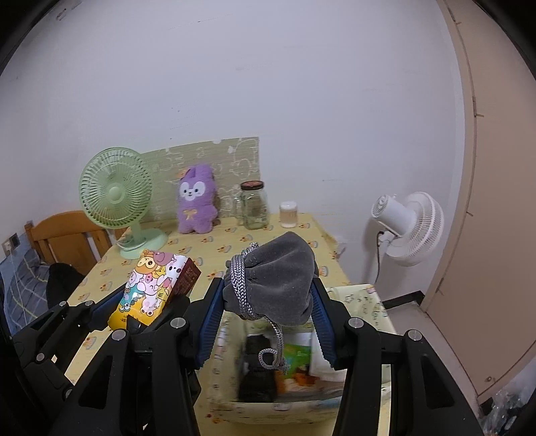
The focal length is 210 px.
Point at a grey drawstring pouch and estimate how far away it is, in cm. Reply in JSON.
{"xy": [281, 268], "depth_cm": 10.8}
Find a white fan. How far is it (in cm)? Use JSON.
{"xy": [414, 221], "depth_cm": 59.4}
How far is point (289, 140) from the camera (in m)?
0.653
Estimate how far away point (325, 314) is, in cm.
8.4
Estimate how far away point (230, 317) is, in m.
0.232
